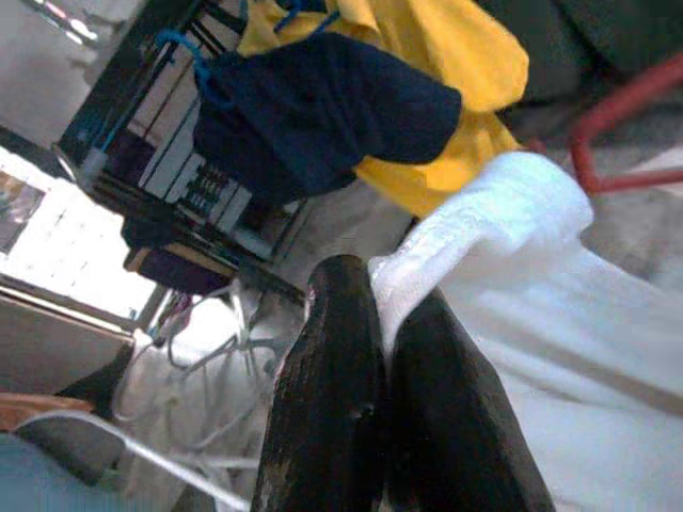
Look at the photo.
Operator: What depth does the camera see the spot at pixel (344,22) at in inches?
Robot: 25.0 inches
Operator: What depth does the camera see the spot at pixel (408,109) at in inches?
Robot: 24.7 inches
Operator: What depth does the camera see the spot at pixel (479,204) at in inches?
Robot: 3.4 inches
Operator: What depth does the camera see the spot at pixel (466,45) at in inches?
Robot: 24.2 inches
